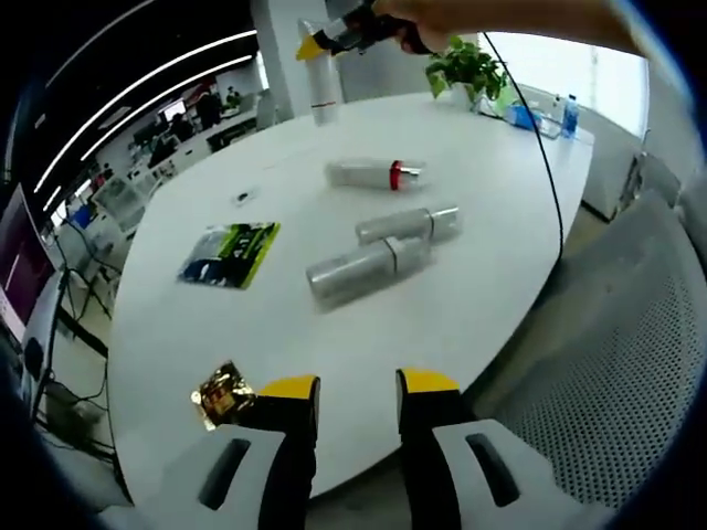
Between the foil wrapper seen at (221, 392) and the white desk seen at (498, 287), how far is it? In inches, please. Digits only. 11.2
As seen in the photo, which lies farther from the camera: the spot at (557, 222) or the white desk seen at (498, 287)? spot at (557, 222)
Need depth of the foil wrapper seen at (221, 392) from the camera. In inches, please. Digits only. 6.5
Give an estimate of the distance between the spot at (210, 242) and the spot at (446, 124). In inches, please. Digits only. 27.9
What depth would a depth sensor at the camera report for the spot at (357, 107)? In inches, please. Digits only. 36.0
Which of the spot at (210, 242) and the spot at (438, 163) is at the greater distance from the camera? spot at (438, 163)
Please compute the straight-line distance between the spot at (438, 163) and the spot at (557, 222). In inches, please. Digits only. 9.4
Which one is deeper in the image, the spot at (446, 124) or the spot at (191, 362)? spot at (446, 124)
